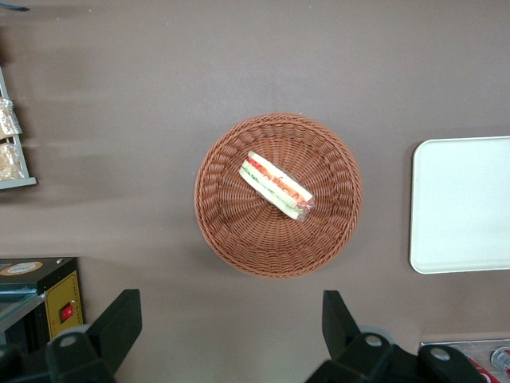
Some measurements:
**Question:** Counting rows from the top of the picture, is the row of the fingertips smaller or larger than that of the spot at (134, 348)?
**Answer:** Smaller

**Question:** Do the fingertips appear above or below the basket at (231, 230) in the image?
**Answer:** Below

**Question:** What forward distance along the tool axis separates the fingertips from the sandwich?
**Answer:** ~34 cm

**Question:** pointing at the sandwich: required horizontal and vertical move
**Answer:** Right by 5 cm / up by 1 cm

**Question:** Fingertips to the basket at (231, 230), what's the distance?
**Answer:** ~43 cm

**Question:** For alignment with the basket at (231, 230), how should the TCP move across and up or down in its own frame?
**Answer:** Left by 3 cm / down by 9 cm

